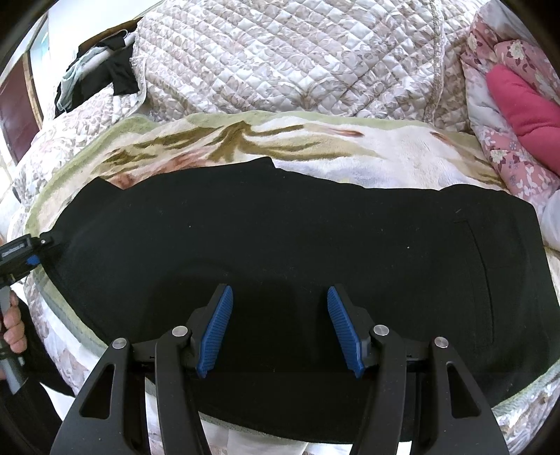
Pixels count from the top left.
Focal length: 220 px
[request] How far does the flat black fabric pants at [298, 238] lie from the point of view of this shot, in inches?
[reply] Approximately 6.0 inches.
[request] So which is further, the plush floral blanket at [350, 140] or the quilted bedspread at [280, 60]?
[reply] I'd go with the quilted bedspread.
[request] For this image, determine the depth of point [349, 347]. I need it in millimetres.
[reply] 77 millimetres.
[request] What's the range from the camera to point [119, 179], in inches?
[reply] The camera is 11.6 inches from point [119, 179].
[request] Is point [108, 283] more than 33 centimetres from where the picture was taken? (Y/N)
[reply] N
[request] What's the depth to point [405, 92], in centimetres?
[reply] That's 31.9 centimetres.
